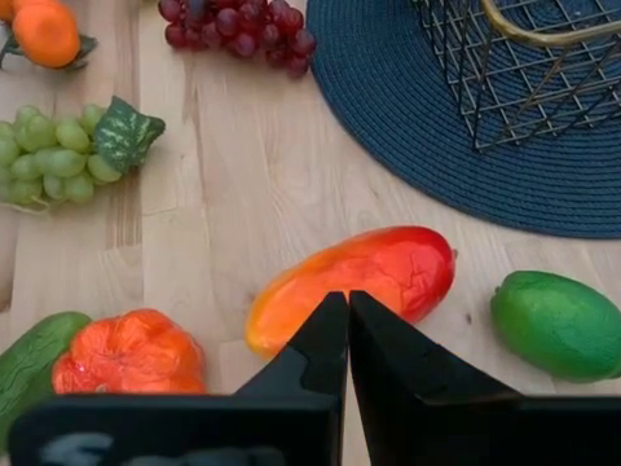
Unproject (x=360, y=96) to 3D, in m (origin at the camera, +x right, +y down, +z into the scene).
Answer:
(0.037, -0.101, 0.310)

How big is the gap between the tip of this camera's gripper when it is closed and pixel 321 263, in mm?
105

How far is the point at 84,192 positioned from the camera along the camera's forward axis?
27.6 centimetres

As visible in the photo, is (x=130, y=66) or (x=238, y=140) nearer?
(x=238, y=140)

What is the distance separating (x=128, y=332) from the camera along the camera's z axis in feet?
0.68

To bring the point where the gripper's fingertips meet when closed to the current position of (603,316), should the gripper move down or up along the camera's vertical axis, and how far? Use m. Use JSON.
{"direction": "down", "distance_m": 0.021}

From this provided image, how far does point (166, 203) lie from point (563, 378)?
26.2cm

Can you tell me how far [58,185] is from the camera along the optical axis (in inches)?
10.76

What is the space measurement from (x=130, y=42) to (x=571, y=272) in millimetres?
378

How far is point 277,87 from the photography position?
1.058 ft

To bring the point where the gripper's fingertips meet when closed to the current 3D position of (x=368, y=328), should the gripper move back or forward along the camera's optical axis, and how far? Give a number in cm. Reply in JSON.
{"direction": "back", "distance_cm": 2.8}

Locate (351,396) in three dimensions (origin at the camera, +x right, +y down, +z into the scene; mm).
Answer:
(23, 93, 237)

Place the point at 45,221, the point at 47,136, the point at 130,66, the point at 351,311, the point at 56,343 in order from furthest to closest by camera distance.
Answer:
the point at 130,66
the point at 45,221
the point at 47,136
the point at 56,343
the point at 351,311

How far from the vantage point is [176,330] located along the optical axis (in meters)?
0.22

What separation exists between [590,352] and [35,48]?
40.9 cm

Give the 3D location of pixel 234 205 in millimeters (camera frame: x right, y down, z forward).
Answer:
(-53, -19, 289)

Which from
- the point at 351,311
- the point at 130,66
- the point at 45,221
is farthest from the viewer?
the point at 130,66

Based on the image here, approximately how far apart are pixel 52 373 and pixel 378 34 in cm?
31.7

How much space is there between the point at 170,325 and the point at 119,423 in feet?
0.65

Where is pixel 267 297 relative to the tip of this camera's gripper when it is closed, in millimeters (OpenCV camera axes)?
(-31, 13, 103)

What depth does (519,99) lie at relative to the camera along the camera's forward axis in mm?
298

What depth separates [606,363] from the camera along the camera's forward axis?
0.20 metres

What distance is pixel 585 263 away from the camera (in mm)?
254

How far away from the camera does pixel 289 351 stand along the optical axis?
0.07 meters

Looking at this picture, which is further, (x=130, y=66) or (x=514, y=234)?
(x=130, y=66)

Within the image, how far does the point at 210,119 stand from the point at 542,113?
0.781ft
